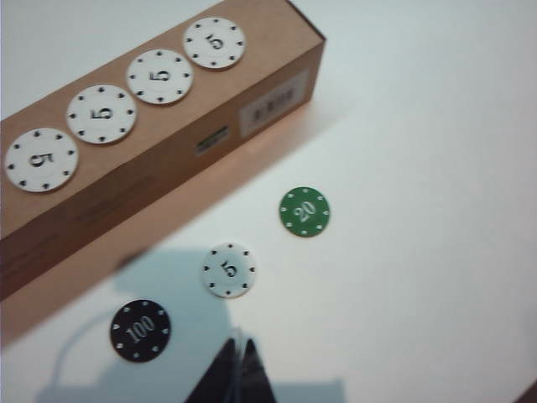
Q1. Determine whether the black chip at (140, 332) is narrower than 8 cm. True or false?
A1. True

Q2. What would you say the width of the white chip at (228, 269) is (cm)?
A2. Roughly 3.8 cm

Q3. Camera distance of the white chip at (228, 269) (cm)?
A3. Roughly 26.9 cm

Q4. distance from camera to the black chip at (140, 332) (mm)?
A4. Roughly 254 mm

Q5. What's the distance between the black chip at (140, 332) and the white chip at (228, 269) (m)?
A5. Roughly 0.070 m

